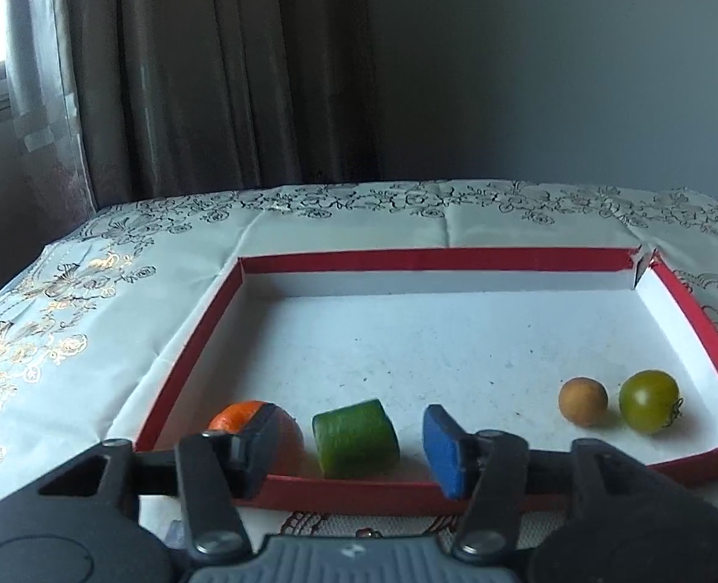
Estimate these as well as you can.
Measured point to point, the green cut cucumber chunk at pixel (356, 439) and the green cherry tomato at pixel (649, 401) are 6 inches apart.
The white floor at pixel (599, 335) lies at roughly 11 inches from the camera.
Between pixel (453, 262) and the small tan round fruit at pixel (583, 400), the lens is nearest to the small tan round fruit at pixel (583, 400).
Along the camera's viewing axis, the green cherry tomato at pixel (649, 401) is 7 inches out.
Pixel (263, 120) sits 34 inches from the camera.
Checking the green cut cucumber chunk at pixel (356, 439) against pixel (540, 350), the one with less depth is the green cut cucumber chunk at pixel (356, 439).
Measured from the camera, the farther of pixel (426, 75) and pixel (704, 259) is pixel (426, 75).
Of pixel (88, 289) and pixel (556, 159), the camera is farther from pixel (556, 159).
